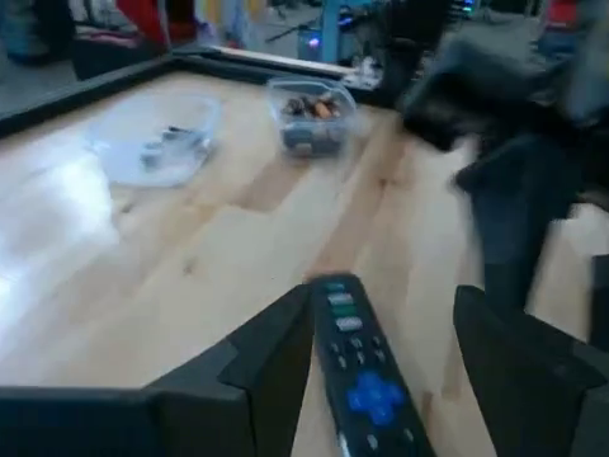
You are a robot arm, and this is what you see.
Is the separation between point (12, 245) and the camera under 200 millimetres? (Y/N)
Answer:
N
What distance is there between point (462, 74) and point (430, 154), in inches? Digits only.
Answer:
14.0
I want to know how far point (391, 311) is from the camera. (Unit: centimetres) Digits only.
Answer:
27.6
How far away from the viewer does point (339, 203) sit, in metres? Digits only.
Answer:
0.385
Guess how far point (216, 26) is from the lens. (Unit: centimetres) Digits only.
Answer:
276.2
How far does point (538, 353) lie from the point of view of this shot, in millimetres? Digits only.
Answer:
65
